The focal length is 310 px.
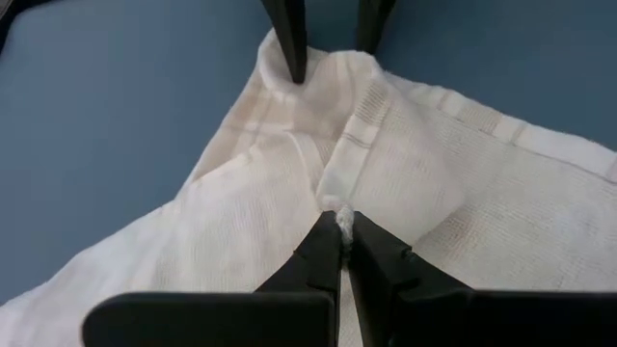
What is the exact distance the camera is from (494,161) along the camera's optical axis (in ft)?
0.488

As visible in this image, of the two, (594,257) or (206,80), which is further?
(206,80)

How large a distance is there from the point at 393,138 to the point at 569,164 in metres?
0.078

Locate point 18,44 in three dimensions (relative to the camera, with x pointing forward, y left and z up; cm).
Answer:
(40.9, 38.5, 17.4)

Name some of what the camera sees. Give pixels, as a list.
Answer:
- towel (339, 214)

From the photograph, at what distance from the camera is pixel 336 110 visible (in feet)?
0.613

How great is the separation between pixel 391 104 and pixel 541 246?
0.093 m

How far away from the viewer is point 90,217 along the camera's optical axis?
23.7 cm

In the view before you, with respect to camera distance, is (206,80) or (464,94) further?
(206,80)

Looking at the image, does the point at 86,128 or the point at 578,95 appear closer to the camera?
the point at 578,95

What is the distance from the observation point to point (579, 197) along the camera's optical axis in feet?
0.433

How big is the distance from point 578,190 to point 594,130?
1.20 inches

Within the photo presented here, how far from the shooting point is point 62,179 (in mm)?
267

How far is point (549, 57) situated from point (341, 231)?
0.155 m

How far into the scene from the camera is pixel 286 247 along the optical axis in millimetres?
162

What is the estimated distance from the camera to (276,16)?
0.621ft

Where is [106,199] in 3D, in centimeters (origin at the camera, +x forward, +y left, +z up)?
(23.7, 15.6, -1.7)

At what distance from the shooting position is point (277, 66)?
0.205 m
